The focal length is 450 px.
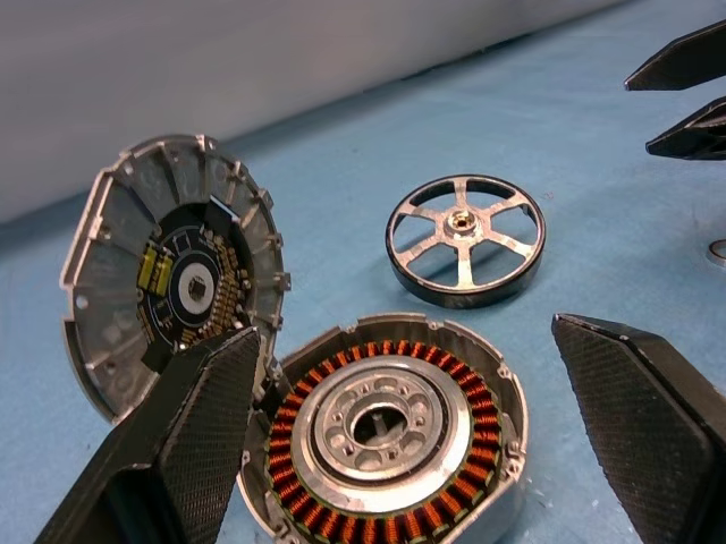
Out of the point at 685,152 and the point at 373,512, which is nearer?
the point at 373,512

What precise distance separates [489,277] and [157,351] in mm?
175

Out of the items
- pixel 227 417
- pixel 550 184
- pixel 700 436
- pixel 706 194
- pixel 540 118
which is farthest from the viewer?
pixel 540 118

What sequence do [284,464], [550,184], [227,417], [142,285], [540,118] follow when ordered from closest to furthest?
[227,417] < [142,285] < [284,464] < [550,184] < [540,118]

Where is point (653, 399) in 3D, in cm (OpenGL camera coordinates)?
(4.6, -2.0, -7.0)

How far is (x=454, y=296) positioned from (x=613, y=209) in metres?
0.135

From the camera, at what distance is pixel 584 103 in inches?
17.12

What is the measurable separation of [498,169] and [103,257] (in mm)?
310

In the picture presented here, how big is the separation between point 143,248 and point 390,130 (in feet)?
1.272

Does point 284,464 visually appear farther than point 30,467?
No

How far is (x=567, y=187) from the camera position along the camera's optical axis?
1.017ft

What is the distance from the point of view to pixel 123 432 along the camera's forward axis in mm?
65

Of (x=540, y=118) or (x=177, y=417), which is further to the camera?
(x=540, y=118)

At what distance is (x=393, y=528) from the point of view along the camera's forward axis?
0.409 feet

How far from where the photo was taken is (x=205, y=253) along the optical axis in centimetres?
14.3

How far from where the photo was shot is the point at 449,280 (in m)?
0.251

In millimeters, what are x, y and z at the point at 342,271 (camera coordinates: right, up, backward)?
(-13, 2, -275)

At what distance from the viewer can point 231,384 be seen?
8.7 centimetres

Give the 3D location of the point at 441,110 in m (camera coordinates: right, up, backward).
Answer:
(0.088, 0.184, -0.495)

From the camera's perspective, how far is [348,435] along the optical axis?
0.486 ft

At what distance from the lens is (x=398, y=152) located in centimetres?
41.7

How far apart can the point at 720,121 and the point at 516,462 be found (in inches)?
7.10

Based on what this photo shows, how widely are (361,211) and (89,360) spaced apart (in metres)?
0.249
